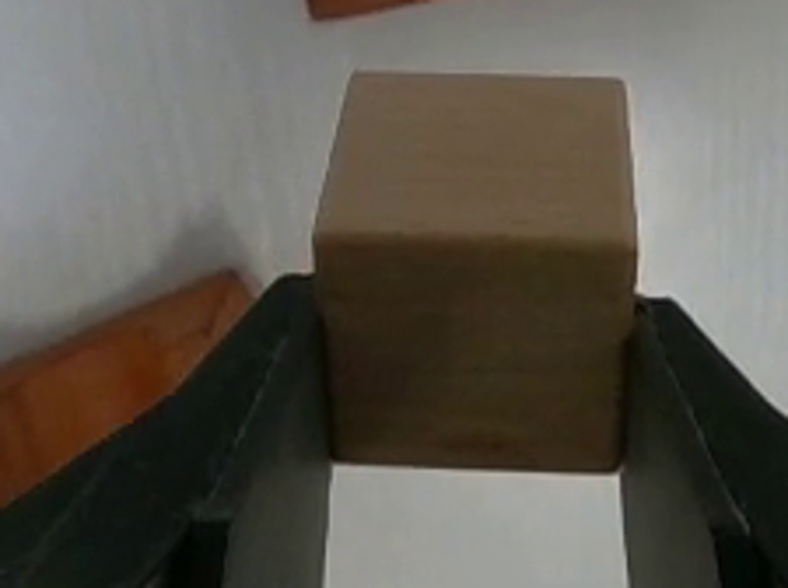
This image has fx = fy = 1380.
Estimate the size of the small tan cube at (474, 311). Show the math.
Actual size: about 4.0 cm
Edge pixels: (470, 468), (481, 80)
Size in the image = sqrt((481 - 470)^2 + (468 - 80)^2) = 388 px
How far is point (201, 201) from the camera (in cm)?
25.6
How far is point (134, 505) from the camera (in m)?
0.087
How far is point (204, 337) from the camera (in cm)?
24.0
